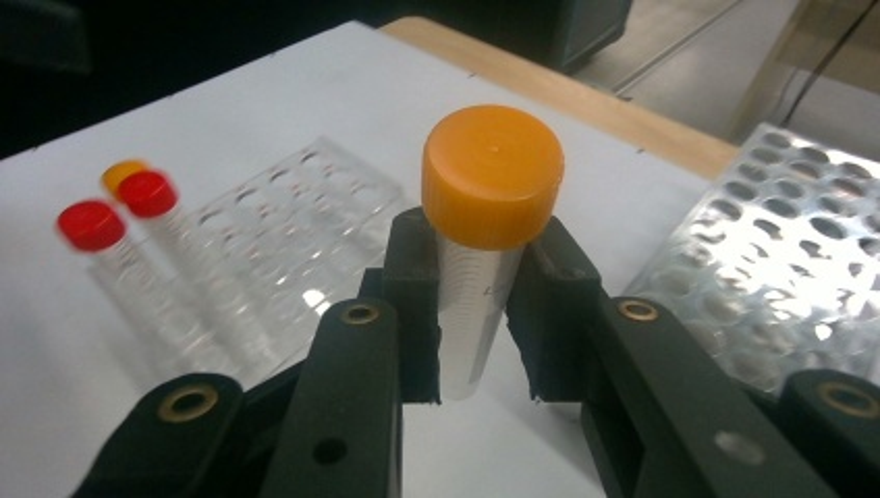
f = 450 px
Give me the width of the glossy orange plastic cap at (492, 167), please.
Maybe 18 mm.
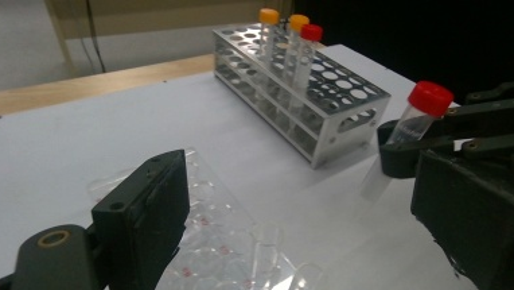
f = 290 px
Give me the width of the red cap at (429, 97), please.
Maybe 20 mm.
